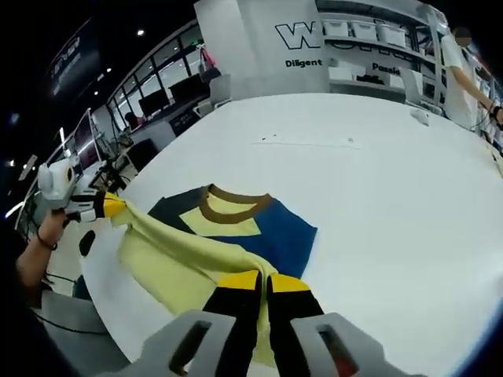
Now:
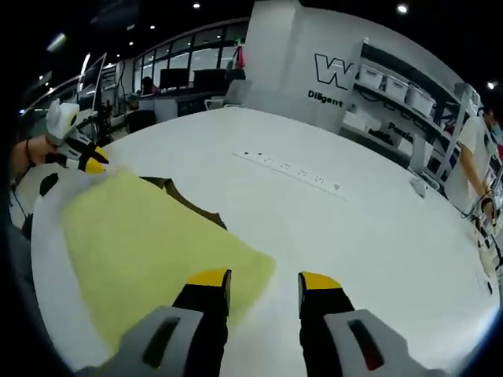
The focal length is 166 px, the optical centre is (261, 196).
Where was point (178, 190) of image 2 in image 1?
[222, 190]
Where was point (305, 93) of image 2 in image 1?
[283, 65]
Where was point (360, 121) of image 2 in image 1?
[345, 72]
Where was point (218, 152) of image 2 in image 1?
[237, 148]
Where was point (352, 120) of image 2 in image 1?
[337, 74]
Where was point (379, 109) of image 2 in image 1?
[357, 54]
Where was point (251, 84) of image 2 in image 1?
[229, 77]
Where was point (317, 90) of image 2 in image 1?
[292, 58]
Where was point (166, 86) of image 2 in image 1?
[150, 113]
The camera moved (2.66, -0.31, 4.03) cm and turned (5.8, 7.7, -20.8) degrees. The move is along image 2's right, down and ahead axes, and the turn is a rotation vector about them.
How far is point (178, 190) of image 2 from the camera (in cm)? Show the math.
Same point in image 1: (222, 190)
Lens distortion: too large to triangulate
Depth by eye ≈ 25.7 cm
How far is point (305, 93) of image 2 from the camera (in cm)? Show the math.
Same point in image 1: (283, 65)
Lens distortion: too large to triangulate
Depth by eye ≈ 206.1 cm
